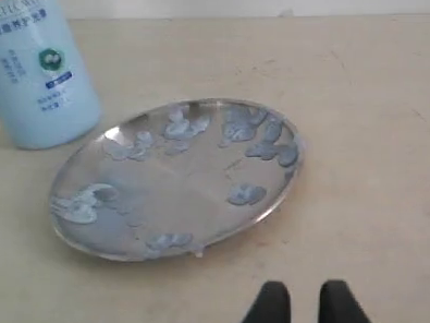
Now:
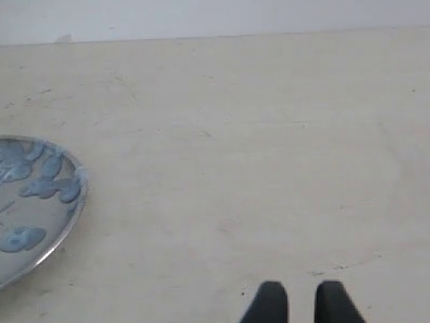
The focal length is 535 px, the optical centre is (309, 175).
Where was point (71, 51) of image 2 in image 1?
[292, 25]
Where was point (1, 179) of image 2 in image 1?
[231, 138]
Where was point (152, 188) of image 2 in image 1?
[362, 162]
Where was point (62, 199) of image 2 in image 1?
[281, 162]
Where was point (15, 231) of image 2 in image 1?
[241, 187]
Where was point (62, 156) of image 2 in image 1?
[282, 123]
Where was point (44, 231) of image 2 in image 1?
[264, 190]
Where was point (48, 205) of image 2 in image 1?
[269, 167]
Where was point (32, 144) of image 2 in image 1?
[257, 110]
